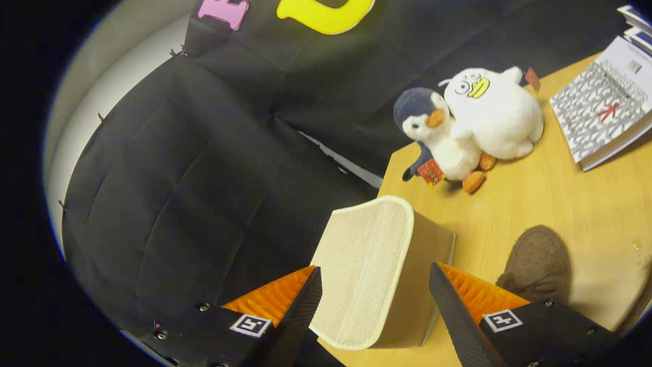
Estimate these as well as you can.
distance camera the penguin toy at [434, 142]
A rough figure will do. about 0.36 metres
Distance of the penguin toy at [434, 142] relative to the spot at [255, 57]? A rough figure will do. about 0.86 metres
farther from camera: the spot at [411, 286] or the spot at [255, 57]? the spot at [255, 57]
